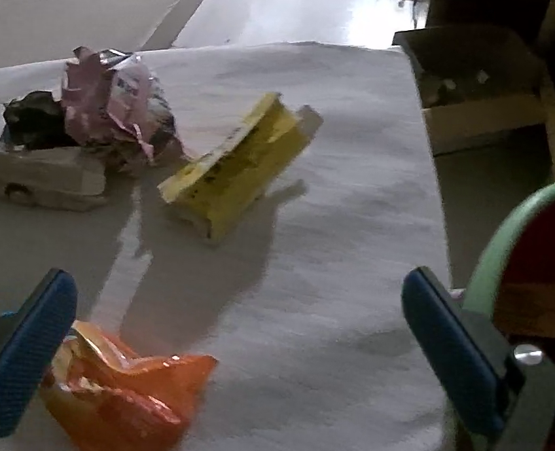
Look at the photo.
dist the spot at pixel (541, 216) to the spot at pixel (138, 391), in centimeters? Close to 31.1 centimeters.
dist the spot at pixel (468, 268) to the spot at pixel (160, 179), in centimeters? Close to 63.1 centimeters.
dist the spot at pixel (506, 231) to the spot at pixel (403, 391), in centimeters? Close to 12.6 centimeters.
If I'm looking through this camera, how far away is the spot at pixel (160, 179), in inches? Maybe 12.8 inches.
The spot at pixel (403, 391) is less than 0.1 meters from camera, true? Nope.
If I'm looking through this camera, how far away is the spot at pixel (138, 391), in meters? It's about 0.218 meters away.
